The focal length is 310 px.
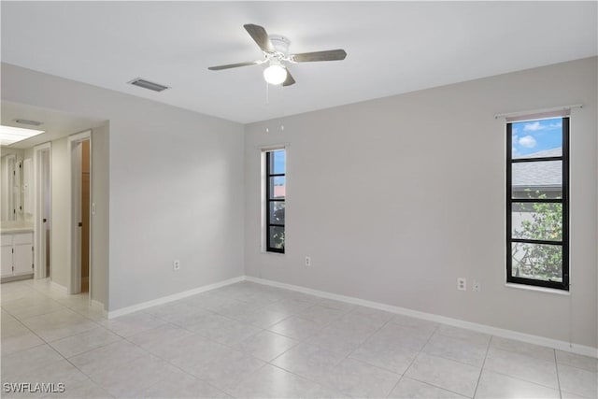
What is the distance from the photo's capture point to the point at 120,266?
3.70 metres

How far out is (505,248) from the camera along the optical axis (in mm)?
3125

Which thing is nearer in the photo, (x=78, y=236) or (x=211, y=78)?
(x=211, y=78)

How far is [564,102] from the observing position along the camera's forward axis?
9.36 feet

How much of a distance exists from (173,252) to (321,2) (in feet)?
11.6

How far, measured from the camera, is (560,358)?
8.84 ft

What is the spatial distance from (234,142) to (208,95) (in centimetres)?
136

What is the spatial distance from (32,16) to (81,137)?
7.45 feet

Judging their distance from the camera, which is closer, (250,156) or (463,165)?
(463,165)

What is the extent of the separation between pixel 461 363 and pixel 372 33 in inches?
109

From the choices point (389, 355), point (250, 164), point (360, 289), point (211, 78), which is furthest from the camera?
point (250, 164)

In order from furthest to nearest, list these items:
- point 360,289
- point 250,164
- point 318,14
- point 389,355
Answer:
point 250,164 > point 360,289 > point 389,355 > point 318,14

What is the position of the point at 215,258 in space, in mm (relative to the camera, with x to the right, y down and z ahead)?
(-1292, 910, 4852)

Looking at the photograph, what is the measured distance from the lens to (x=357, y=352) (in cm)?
279

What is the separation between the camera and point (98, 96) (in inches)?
137

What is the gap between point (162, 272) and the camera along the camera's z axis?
13.6ft

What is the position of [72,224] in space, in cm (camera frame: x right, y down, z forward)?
(-318, 35, 441)

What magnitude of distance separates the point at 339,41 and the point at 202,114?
108 inches

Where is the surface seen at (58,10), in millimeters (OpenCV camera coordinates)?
(-1608, -1261, 2098)

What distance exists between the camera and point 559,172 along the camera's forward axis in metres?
2.97

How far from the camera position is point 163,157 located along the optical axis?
13.6 feet

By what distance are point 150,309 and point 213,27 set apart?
3.29 m

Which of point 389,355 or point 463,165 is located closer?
point 389,355
